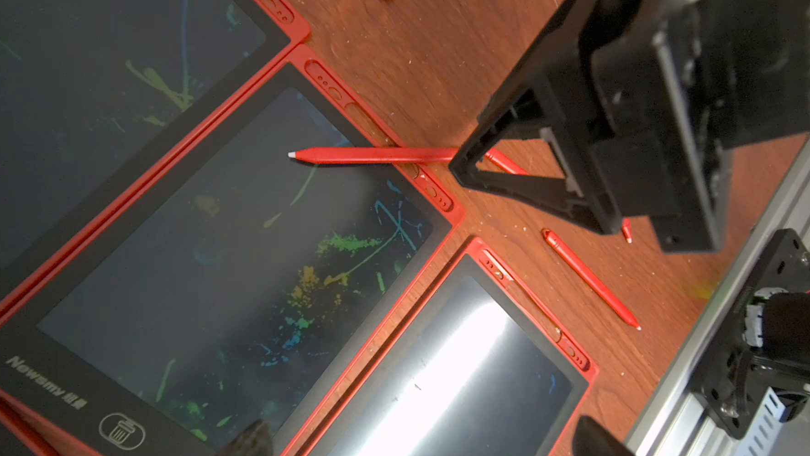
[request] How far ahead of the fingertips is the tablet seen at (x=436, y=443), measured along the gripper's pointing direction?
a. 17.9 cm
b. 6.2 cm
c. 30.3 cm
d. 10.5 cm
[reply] b
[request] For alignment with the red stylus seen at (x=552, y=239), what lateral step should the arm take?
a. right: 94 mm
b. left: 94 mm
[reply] a
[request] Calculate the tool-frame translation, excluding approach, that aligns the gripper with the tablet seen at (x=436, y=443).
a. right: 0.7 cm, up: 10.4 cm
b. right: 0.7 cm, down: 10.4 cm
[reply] b
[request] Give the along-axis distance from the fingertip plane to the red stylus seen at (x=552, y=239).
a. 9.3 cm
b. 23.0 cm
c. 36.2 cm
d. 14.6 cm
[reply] d
